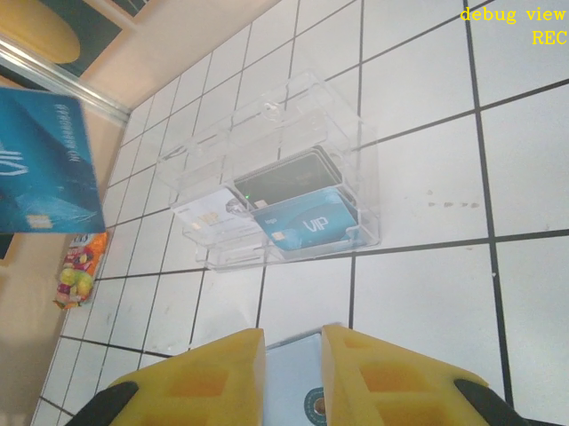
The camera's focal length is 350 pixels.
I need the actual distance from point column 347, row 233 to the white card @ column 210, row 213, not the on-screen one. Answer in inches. 5.5 inches
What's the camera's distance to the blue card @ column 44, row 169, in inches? 5.2 inches
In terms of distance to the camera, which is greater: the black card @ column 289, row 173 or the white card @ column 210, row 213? the white card
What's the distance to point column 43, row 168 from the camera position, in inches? 5.1 inches
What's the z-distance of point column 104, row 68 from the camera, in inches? 29.1 inches
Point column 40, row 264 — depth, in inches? 27.5 inches
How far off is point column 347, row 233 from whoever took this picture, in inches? 10.5 inches
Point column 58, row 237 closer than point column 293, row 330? no
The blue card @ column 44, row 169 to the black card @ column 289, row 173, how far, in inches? 6.5 inches
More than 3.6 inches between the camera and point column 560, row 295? yes
